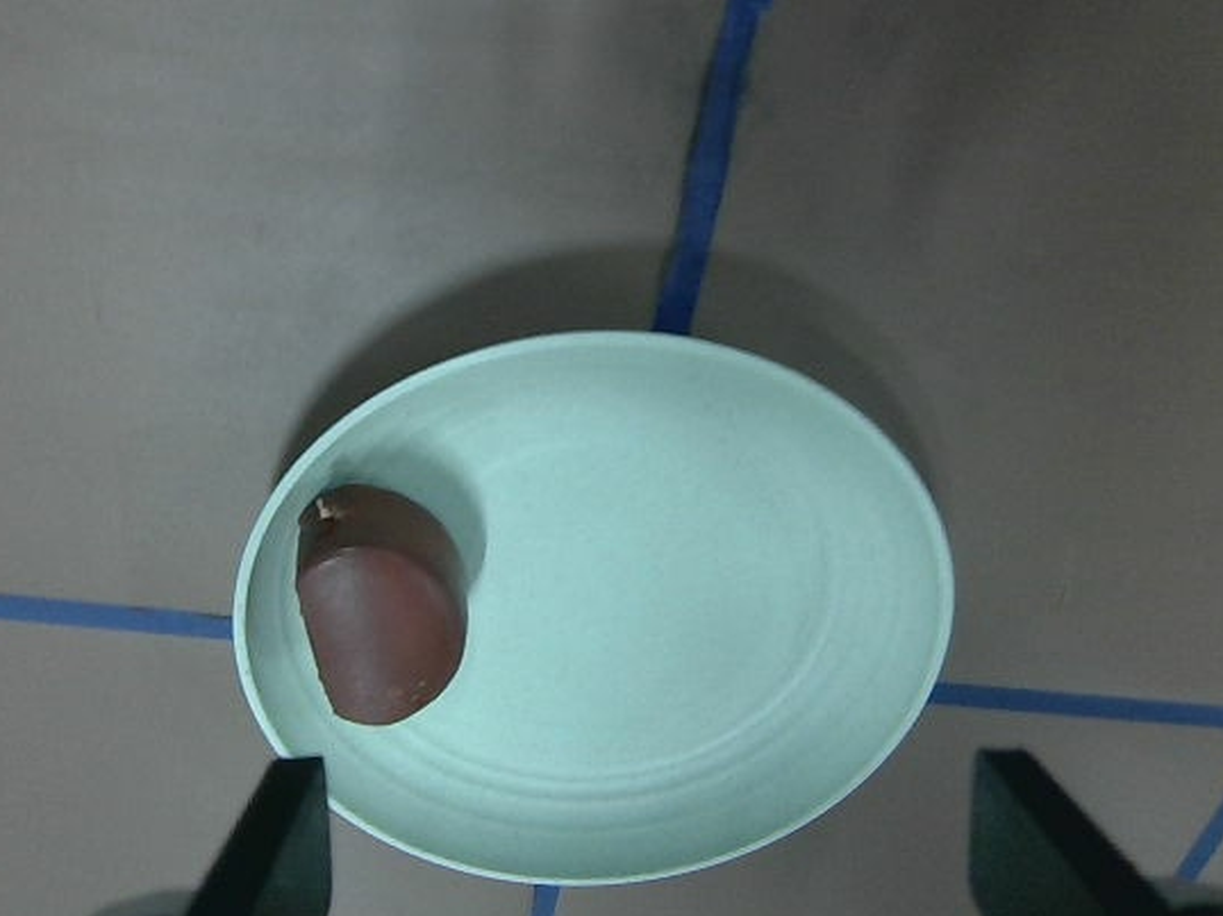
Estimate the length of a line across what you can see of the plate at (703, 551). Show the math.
True size ~ 19.7 cm
Edges: (235, 608), (951, 608)
Size in pixels = 951 - 235 = 716 px
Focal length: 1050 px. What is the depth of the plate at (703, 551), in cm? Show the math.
Distance from the camera = focal length * true size / size in pixels = 1050 * 19.7 / 716 = 28.9 cm
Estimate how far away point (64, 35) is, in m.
0.236
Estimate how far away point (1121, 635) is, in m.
0.334
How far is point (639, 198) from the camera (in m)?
0.259
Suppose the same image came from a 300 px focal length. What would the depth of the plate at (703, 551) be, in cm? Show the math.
Distance from the camera = focal length * true size / size in pixels = 300 * 19.7 / 716 = 8.3 cm
